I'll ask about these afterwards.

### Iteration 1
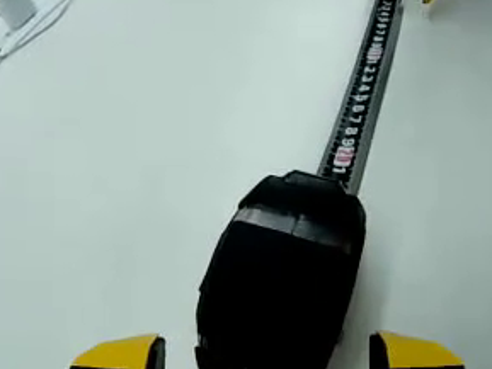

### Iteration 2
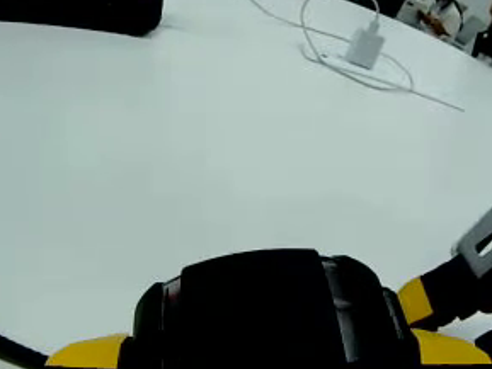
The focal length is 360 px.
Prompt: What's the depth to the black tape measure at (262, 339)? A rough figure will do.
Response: It's roughly 8 cm from the lens.

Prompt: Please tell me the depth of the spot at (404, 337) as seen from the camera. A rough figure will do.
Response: The camera is 9 cm from the spot at (404, 337).

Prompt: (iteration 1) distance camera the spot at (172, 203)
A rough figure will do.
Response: Somewhere near 21 cm.

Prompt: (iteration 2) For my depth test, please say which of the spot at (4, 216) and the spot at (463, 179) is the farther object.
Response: The spot at (463, 179) is further.

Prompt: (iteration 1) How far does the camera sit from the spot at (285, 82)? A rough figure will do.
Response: Close to 26 cm.

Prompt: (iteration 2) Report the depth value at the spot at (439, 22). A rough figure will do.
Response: It's 278 cm away.

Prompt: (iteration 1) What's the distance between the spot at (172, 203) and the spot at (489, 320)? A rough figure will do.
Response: Roughly 20 cm.

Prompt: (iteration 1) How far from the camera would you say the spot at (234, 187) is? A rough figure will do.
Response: Around 22 cm.

